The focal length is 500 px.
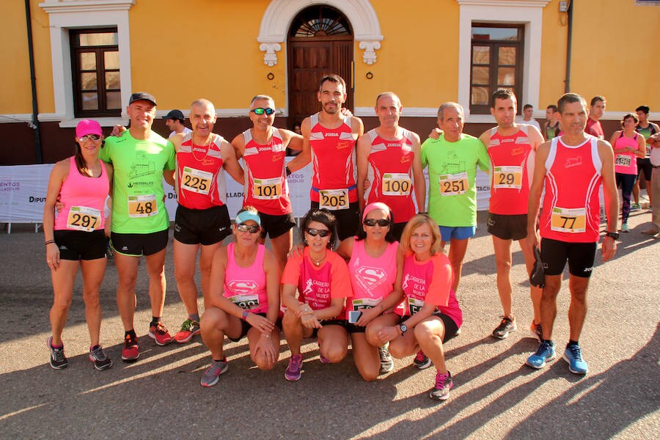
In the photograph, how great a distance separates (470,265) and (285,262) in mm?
2867

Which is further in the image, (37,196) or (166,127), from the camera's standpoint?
(166,127)

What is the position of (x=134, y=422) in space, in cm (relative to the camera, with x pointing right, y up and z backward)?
(-116, -120, -298)

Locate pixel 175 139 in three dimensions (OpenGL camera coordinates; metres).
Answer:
(-1.31, 0.68, -4.25)

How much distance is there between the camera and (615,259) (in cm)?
633

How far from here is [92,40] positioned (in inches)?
447

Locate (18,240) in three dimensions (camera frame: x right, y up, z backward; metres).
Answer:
(-5.05, -0.33, -8.12)

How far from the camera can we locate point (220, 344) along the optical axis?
3535mm

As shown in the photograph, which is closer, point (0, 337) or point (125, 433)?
point (125, 433)

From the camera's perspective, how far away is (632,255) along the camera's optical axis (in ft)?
21.4

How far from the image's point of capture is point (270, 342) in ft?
11.4

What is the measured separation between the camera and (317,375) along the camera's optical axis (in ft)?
11.7

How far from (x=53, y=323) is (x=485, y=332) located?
3427 mm

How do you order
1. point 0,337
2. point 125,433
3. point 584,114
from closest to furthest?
point 125,433 → point 584,114 → point 0,337

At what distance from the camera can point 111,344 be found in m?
4.13

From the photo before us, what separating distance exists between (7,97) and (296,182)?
7.56 m

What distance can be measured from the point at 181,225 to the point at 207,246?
10.8 inches

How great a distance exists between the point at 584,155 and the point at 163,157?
3166mm

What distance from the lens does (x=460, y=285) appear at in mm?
5484

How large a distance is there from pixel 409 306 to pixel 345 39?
854cm

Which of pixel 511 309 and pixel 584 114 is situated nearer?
pixel 584 114

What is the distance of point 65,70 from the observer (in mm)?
11156

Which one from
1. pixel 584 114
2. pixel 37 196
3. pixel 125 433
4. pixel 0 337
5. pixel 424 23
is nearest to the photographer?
pixel 125 433
